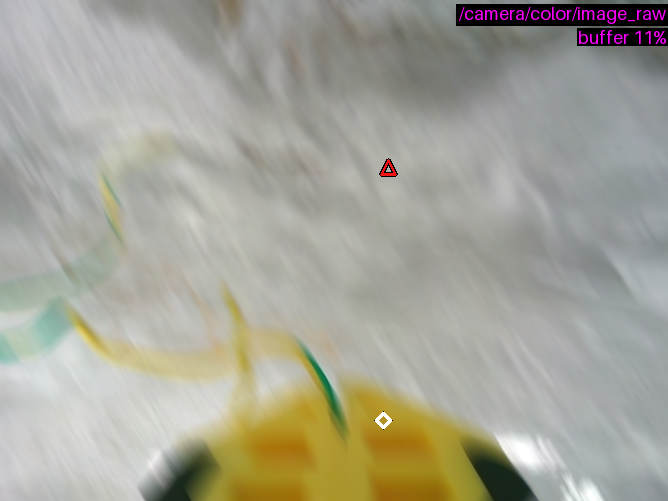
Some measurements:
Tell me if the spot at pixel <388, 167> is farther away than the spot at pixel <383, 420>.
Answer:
Yes.
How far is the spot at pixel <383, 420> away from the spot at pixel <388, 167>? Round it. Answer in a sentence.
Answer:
In the real scene, the spot at pixel <383, 420> and the spot at pixel <388, 167> are separated by 5 inches, point to point.
